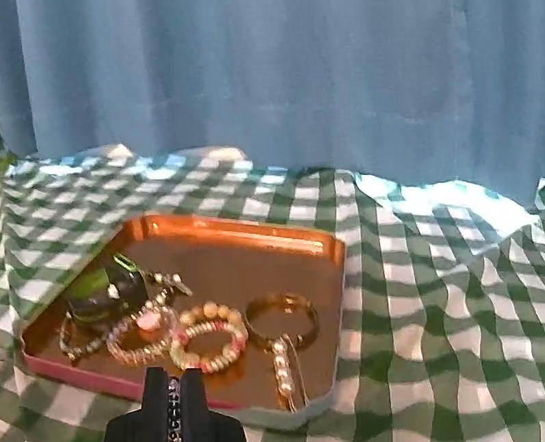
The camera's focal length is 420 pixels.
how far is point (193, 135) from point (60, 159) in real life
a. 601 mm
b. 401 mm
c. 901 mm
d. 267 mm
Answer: d. 267 mm
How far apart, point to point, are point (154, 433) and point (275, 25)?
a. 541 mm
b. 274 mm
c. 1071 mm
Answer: a. 541 mm
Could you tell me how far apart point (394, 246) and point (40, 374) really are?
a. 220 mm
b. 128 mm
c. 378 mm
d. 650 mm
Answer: c. 378 mm
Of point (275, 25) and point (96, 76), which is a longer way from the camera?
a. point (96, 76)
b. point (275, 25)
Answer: a. point (96, 76)
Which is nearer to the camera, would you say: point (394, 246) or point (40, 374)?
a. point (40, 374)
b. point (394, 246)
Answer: a. point (40, 374)
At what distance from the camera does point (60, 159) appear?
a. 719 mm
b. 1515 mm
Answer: a. 719 mm
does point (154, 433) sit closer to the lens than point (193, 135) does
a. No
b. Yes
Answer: b. Yes
